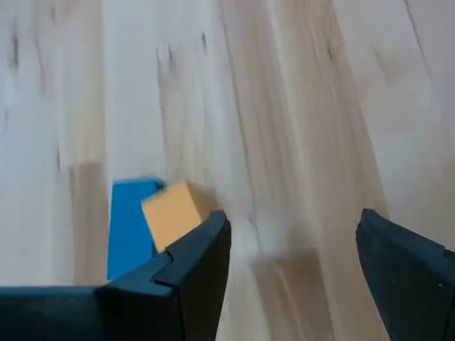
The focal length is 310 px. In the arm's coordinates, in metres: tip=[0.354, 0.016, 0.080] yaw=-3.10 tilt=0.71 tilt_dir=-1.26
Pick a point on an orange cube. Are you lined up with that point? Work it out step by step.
Orange cube: pixel (174, 213)
Where the gripper would land if lowered straight down: (311, 245)
Gap right in the image ≈ -0.067 m
Gap up in the image ≈ 0.016 m
Image right, in the arm's axes = (cos(yaw), sin(yaw)) = (cos(-3.10), sin(-3.10)) = (-0.999, -0.042)
Image up, in the arm's axes = (-sin(yaw), cos(yaw)) = (0.042, -0.999)
Move = gap right * image right + gap up * image up = -0.067 * (-0.999, -0.042) + 0.016 * (0.042, -0.999) = (0.068, -0.013) m
Goal = tip + move = (0.354, 0.016) + (0.068, -0.013) = (0.422, 0.003) m
Distance to move = sqrt(0.068^2 + (-0.013)^2) = 0.069 m
Lined up (within 0.02 m)? 0.069 >= 0.02, so no
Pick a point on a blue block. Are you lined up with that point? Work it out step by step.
Blue block: pixel (132, 227)
Where the gripper would land if lowered straight down: (311, 245)
Gap right in the image ≈ -0.103 m
Gap up in the image ≈ 0.011 m
Image right, in the arm's axes = (cos(yaw), sin(yaw)) = (cos(-3.10), sin(-3.10)) = (-0.999, -0.042)
Image up, in the arm's axes = (-sin(yaw), cos(yaw)) = (0.042, -0.999)
Move = gap right * image right + gap up * image up = -0.103 * (-0.999, -0.042) + 0.011 * (0.042, -0.999) = (0.103, -0.007) m
Goal = tip + move = (0.354, 0.016) + (0.103, -0.007) = (0.457, 0.009) m
Distance to move = sqrt(0.103^2 + (-0.007)^2) = 0.103 m
Lined up (within 0.02 m)? 0.103 >= 0.02, so no
